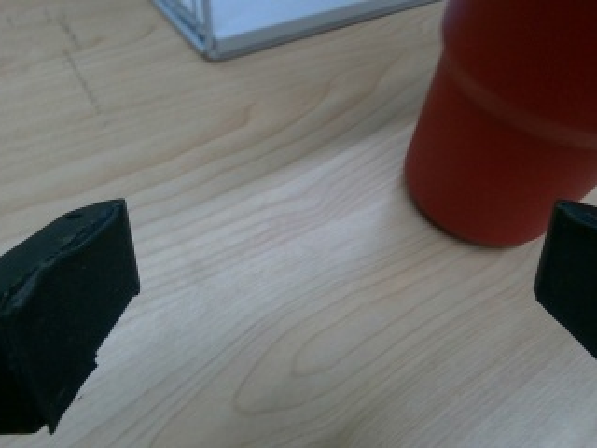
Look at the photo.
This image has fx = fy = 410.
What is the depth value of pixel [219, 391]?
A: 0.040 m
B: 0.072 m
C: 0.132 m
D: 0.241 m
C

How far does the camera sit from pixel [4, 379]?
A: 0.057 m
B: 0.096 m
A

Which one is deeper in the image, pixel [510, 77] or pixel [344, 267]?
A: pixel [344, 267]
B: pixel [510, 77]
A

